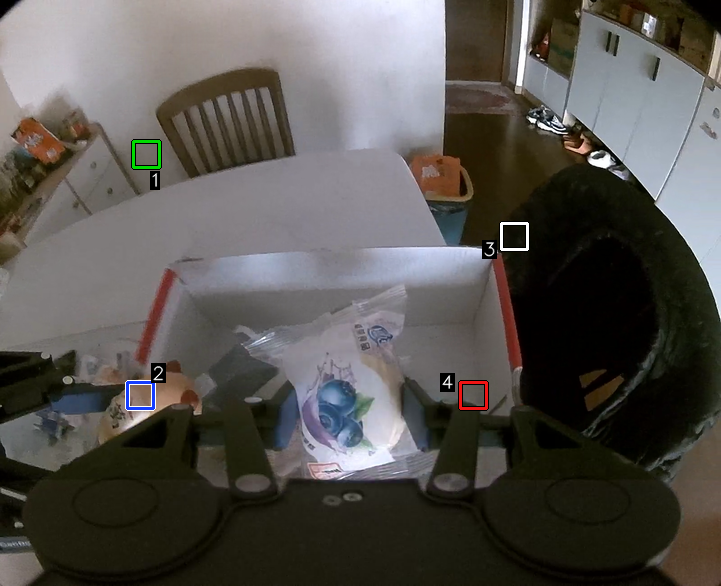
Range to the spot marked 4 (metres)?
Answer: 0.281 metres
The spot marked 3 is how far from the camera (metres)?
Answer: 0.573 metres
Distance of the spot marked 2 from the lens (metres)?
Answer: 0.144 metres
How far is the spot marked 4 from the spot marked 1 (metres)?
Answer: 1.373 metres
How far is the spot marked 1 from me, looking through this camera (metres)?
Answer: 1.032 metres
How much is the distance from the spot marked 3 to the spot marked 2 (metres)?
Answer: 0.622 metres
